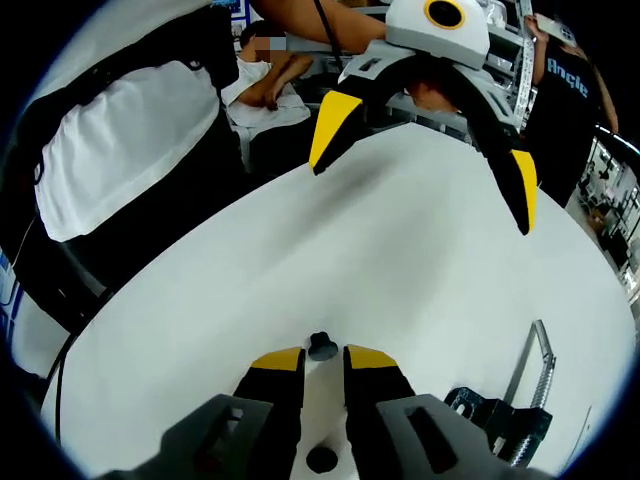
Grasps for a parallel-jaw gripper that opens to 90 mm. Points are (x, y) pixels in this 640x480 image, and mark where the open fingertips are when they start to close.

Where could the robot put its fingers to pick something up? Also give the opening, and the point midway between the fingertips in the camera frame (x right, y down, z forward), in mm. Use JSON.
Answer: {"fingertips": [[282, 349], [361, 340]], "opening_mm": 54, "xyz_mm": [-1, 66, 129]}

